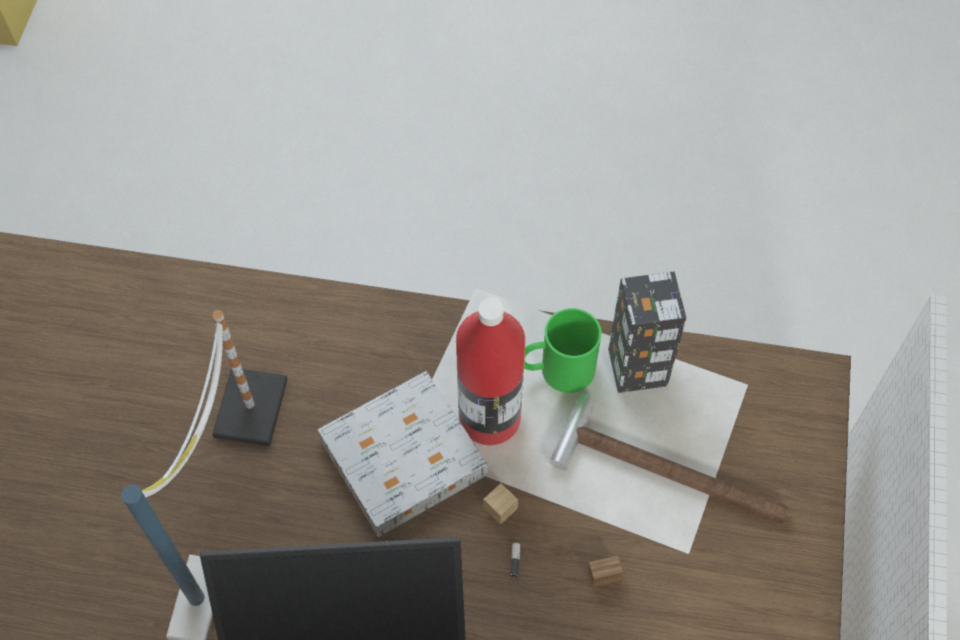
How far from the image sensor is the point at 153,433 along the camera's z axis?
73.69 inches

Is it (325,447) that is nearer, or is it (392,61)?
(325,447)

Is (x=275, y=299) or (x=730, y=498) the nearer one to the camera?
(x=730, y=498)

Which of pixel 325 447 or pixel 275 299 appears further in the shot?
pixel 275 299

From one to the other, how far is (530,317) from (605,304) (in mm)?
733

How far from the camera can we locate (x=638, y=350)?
1.789 meters

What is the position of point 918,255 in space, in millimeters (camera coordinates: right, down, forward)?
(895, -132, 2725)

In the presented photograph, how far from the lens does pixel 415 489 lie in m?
1.788

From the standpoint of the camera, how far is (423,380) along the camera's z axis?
1.867 meters

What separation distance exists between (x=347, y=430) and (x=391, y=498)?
0.118m

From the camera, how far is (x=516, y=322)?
5.491ft

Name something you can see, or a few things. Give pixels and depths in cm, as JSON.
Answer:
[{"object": "mug", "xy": [571, 341], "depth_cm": 192.1}, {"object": "bottle", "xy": [490, 373], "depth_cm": 166.5}]

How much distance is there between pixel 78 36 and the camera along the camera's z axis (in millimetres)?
3008

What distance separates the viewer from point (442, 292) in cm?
268.5

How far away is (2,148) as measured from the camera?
2859 mm

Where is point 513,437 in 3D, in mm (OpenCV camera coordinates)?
(47, 164, 1867)

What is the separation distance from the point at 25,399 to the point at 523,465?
0.714m

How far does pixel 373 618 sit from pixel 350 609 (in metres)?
0.033
